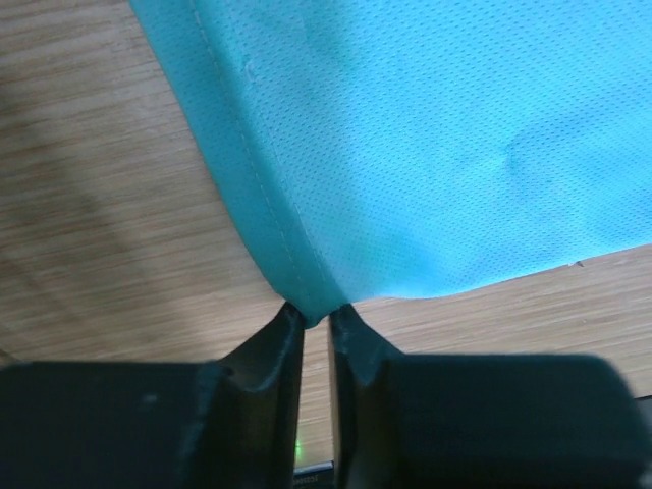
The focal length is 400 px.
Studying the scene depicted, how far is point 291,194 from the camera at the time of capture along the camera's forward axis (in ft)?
0.363

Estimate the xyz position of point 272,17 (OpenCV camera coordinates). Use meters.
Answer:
(-0.011, -0.047, 0.081)

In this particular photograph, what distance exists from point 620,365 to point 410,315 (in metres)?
0.182

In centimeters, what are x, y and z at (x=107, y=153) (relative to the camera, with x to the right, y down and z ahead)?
(-5.4, -2.3, 9.8)

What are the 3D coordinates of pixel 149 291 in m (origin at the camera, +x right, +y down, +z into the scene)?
(-0.062, 0.016, 0.138)

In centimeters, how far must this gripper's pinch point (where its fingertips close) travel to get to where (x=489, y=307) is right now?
8.2

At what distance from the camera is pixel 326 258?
12.8 cm

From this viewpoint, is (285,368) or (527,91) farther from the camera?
(527,91)

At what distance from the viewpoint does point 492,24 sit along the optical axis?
3.43 inches

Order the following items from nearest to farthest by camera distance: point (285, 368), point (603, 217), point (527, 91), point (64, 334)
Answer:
point (285, 368) < point (527, 91) < point (603, 217) < point (64, 334)

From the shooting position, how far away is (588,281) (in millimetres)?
175

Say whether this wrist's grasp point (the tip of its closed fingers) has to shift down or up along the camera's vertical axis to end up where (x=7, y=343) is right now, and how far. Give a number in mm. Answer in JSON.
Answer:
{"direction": "down", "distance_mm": 18}

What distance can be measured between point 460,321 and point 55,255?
0.161 m

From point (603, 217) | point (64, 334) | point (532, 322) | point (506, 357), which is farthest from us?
point (532, 322)

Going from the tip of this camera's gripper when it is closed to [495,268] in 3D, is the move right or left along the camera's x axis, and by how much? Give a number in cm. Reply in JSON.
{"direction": "right", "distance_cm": 6.2}

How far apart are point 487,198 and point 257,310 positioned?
0.301 feet

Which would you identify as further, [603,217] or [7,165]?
[603,217]

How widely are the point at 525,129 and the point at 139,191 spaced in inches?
4.14

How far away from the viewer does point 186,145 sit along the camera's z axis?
0.100 meters

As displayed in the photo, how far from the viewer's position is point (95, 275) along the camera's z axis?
12.8cm

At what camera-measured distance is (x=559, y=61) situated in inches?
3.73

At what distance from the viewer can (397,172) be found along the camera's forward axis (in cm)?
11.1

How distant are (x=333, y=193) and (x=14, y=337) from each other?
13.1cm

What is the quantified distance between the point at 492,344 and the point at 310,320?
0.402 ft

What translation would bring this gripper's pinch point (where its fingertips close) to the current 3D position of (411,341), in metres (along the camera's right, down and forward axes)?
(0.044, 0.027, 0.042)

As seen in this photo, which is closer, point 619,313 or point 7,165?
point 7,165

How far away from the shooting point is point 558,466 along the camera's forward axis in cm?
3.0
